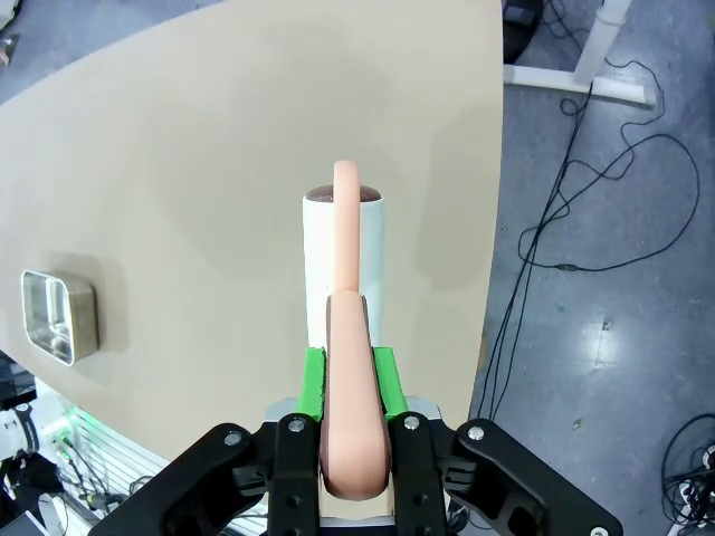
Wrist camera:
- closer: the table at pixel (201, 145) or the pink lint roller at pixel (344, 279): The pink lint roller.
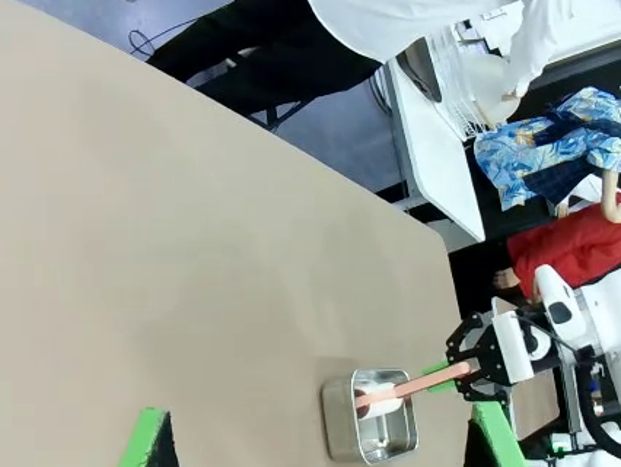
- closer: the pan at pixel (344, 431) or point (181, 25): The pan at pixel (344, 431).
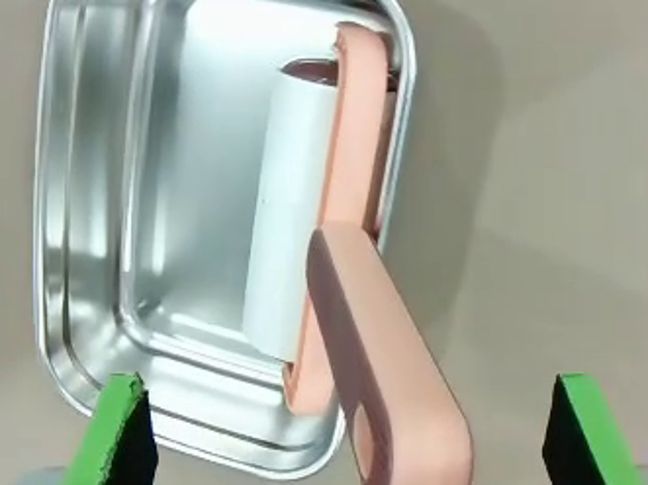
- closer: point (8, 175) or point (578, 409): Point (578, 409).
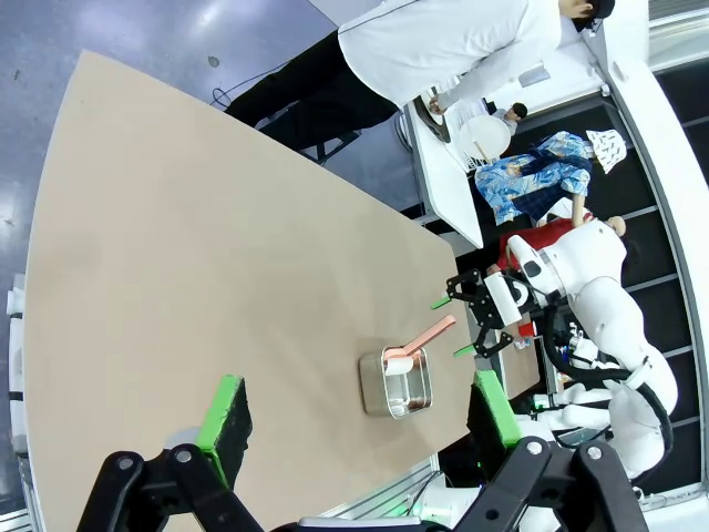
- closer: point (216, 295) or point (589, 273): Point (216, 295).
